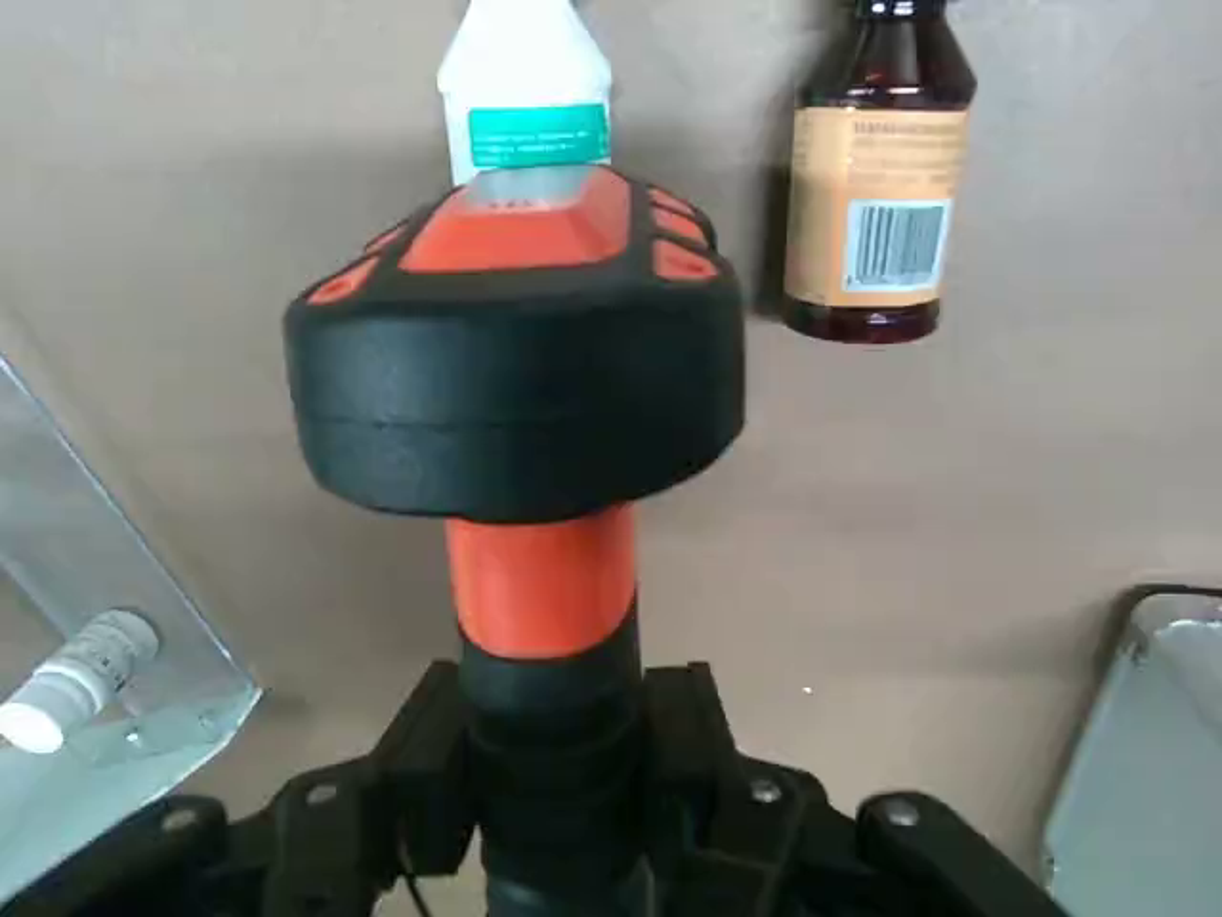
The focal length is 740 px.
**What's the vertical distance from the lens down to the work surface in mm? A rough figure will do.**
239 millimeters

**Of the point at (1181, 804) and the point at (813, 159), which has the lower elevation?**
the point at (813, 159)

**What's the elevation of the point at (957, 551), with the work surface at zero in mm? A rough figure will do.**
0 millimeters

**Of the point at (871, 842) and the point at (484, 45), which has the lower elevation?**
the point at (484, 45)

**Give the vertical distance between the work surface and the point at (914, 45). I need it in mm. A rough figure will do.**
33 millimeters

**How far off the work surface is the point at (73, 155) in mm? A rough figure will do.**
0 millimeters

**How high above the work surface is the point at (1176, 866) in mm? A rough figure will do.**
70 millimeters

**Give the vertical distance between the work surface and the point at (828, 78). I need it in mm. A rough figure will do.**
30 millimeters

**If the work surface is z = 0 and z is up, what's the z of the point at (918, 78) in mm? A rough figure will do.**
36 millimeters

